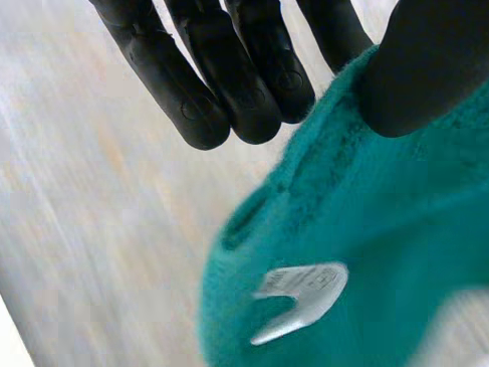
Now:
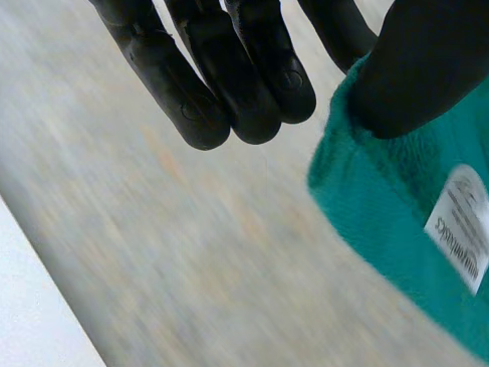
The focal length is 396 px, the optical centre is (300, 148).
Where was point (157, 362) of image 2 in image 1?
[75, 340]
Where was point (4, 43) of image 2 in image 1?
out of view
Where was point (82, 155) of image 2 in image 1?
[28, 137]
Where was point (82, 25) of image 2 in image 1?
[45, 15]
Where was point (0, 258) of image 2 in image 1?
out of view
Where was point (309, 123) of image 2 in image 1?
hidden
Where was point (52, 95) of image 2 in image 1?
[5, 76]
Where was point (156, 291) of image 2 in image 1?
[84, 272]
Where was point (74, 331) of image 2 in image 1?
out of view
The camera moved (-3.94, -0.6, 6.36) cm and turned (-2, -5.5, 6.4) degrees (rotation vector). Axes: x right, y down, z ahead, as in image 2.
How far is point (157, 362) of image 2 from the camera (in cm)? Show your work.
Match in image 1: (75, 340)
Lens distortion: small
With the camera's turn undone = (75, 340) rotated by (2, 5.5, -6.4) degrees = (146, 335)
Parallax in y = 335 − 362 = -27 px
Pixels from centre = 335 − 148 = 187 px
Depth = (focal length × move down − pixels from centre × move ahead) / parallax = (396 × (-0.6) − 187 × 6.36) / (-27) = (-237.6 − 1189.32) / (-27) = -1426.92 / (-27) = 52.8 cm
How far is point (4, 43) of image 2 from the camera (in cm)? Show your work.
Match in image 1: out of view, so can't triangulate
Estimated depth ≈ 60.2 cm
